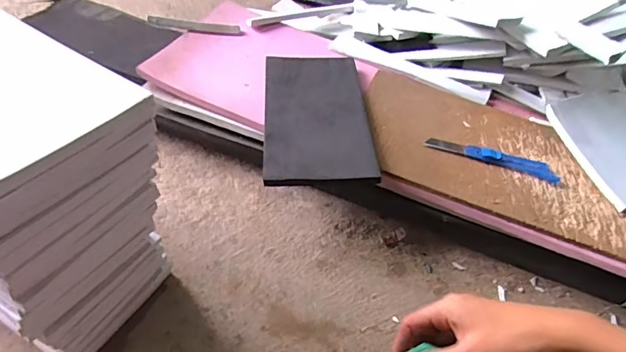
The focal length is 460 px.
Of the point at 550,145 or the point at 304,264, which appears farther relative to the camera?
the point at 550,145

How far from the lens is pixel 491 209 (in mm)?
614

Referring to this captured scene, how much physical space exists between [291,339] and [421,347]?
25.8 centimetres

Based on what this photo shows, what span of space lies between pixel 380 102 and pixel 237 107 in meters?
0.223

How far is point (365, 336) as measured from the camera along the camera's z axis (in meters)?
0.584

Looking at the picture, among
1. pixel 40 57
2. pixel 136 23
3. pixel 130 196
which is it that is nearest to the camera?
pixel 40 57

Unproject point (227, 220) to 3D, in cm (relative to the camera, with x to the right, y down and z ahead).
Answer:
(-12.6, 6.5, 67.5)

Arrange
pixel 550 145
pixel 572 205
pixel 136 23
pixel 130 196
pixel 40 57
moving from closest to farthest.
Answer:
pixel 40 57, pixel 130 196, pixel 572 205, pixel 550 145, pixel 136 23

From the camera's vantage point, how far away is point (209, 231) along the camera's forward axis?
66.1 cm

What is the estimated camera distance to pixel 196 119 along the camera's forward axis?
2.338 feet

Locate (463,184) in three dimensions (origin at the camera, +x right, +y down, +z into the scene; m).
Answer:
(0.210, 0.012, 0.644)

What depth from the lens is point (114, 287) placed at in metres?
0.510

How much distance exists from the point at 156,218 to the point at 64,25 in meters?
0.473

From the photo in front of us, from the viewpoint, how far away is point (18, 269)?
353mm

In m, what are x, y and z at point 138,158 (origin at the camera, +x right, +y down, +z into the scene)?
(-0.153, -0.015, 0.403)

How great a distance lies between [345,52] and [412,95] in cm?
15.9

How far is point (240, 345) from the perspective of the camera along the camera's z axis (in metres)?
0.560

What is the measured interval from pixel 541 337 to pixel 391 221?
1.300 feet

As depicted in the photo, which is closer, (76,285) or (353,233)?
(76,285)

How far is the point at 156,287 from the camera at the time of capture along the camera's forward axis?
58.3 centimetres

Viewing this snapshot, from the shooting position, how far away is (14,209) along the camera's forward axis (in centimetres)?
31.2

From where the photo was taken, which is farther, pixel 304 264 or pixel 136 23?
pixel 136 23

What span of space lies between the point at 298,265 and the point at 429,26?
48.6 cm
